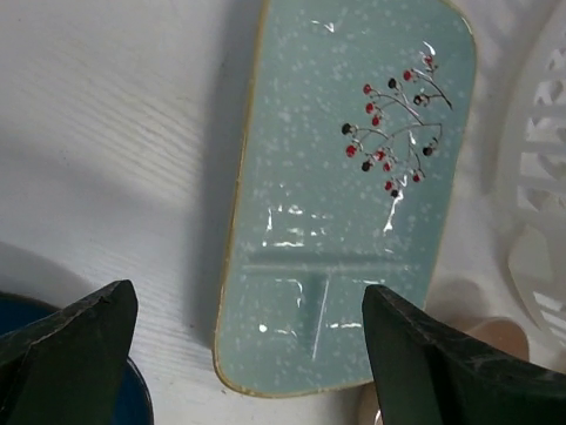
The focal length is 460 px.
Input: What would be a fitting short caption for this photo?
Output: A gripper over a glossy green divided tray with a berry-branch design.
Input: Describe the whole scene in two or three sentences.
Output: A glossy pale green divided tray with a red and dark berry-branch design lies on a light, wood-grained surface. Around it are a dark blue round item at the lower left, a white item with openings at the right, and a brownish-pink object at the lower right. Two dark gripper fingers reach in from the bottom of the view.
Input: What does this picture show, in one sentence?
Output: It shows two black gripper fingers near a shiny pale green sectioned tray decorated with berries, with parts of other items around it on a light surface.
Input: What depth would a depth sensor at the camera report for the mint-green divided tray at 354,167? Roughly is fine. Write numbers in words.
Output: twenty-seven centimetres
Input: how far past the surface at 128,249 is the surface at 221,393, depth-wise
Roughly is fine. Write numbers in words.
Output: four centimetres
